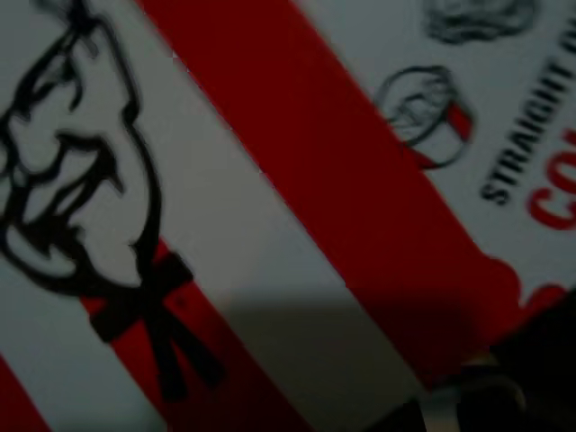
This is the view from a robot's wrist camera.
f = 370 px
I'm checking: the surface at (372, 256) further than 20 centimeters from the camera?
no
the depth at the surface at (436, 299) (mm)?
I'd say 106 millimeters.
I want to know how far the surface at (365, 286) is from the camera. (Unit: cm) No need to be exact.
It's roughly 12 centimeters from the lens.
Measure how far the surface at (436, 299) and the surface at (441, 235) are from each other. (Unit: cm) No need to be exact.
roughly 2 centimeters
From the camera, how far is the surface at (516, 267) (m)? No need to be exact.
Around 0.11 meters.
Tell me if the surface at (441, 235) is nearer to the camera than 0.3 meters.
yes
